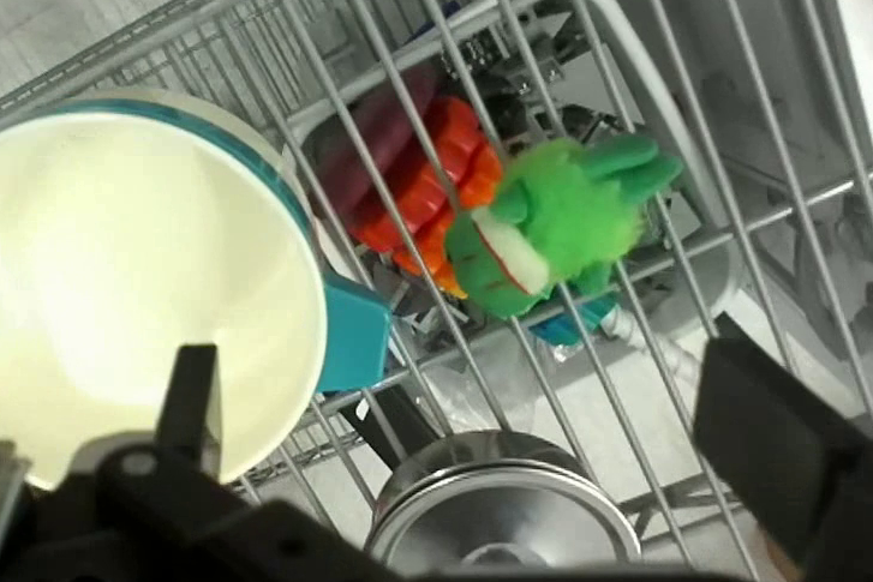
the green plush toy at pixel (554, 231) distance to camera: 27.6 centimetres.
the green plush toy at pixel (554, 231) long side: 7.5 centimetres.
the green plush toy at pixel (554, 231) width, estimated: 4.5 centimetres.
